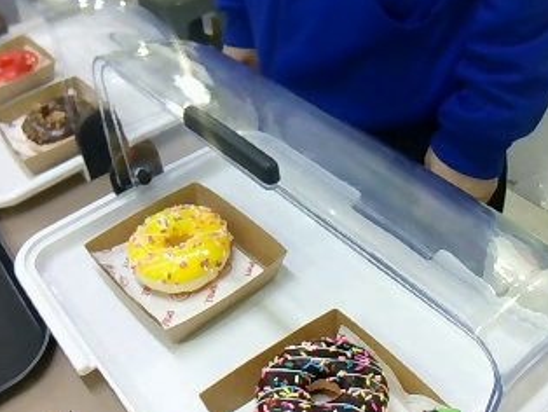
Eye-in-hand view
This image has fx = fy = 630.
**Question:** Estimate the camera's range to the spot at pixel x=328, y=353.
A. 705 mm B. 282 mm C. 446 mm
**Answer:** C

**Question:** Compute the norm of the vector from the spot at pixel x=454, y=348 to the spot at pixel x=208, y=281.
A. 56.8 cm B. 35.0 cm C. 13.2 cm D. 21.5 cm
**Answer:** D

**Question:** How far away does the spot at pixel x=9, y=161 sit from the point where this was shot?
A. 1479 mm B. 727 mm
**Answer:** B

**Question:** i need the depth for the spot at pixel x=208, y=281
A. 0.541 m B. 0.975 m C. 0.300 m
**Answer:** A

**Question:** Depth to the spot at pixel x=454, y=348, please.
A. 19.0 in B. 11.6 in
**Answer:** A

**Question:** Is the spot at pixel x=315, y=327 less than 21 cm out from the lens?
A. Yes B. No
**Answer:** B

